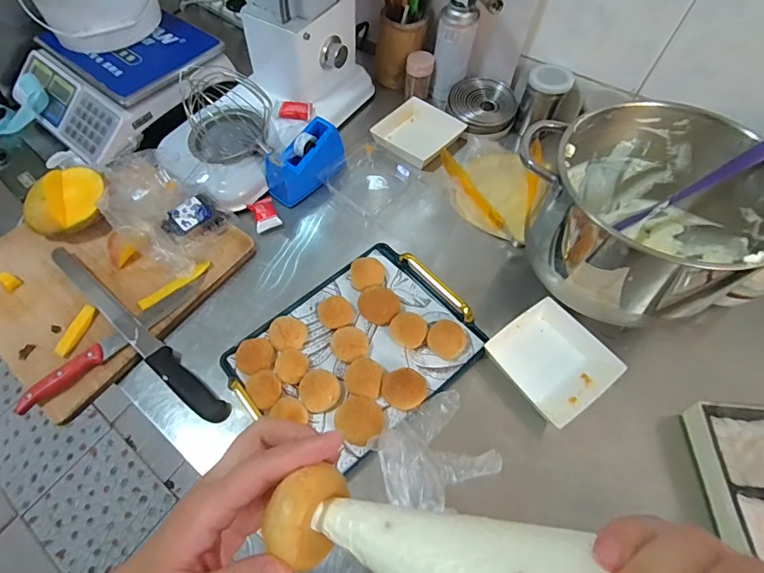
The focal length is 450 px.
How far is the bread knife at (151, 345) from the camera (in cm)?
63.2
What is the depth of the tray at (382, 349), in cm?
59.6
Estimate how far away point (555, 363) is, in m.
0.567
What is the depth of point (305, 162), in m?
0.723
